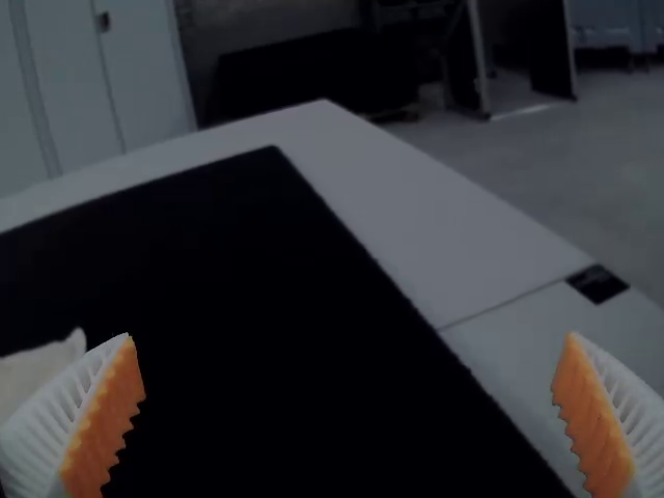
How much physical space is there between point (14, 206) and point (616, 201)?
2.207 m

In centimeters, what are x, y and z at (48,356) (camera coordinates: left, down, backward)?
(26.7, 8.8, -45.5)

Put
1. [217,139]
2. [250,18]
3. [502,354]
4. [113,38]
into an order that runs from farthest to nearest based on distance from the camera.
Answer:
[250,18] > [113,38] > [217,139] > [502,354]

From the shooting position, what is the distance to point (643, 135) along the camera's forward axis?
2.845 m

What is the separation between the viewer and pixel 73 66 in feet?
9.505

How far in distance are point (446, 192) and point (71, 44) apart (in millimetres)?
3009

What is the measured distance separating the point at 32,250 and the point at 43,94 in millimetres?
2798

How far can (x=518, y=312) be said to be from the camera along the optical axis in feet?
1.474

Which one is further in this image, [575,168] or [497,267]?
[575,168]

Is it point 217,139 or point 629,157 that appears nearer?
point 217,139

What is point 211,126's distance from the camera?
3.716 metres

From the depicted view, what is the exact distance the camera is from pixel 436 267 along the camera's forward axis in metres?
0.529

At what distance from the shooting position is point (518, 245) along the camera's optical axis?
543 millimetres

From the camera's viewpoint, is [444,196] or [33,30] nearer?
[444,196]

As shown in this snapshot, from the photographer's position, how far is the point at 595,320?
0.423m

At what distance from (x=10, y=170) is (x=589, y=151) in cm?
341.7

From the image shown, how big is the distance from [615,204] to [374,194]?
1862 mm

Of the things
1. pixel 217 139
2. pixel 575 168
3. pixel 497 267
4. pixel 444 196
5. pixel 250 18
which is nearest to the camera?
pixel 497 267

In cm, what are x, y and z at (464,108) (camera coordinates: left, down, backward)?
(-77.0, -93.6, -337.5)

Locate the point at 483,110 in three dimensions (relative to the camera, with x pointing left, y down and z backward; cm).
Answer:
(-84.8, -87.7, -318.6)

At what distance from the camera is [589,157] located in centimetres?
262.7

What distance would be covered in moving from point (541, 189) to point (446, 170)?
1.812 metres

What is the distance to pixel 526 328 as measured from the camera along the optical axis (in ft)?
1.414
